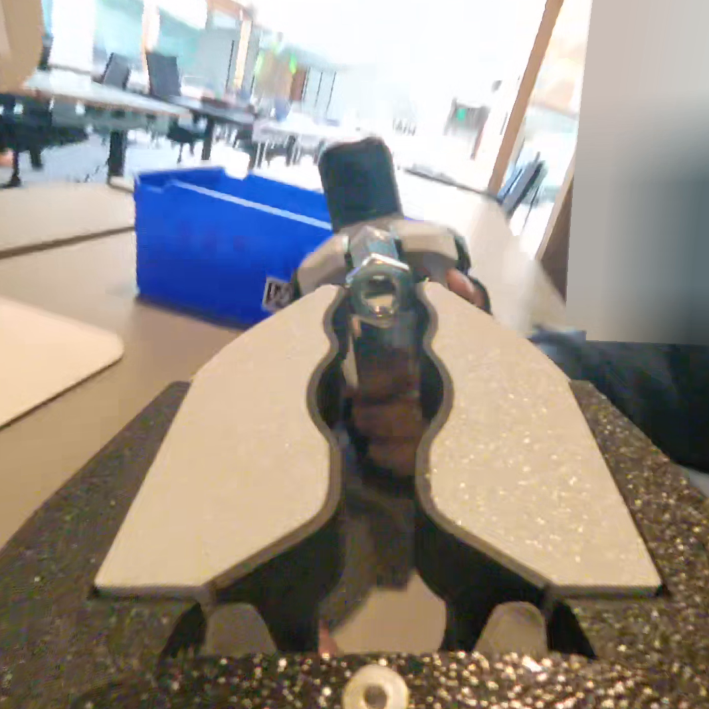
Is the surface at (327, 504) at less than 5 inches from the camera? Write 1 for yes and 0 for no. 1
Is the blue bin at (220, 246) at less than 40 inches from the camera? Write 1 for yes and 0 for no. 1
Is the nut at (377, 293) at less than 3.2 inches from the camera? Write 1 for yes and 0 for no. 0
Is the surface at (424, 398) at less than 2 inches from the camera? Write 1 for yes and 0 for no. 0
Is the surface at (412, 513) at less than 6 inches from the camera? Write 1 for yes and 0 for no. 0
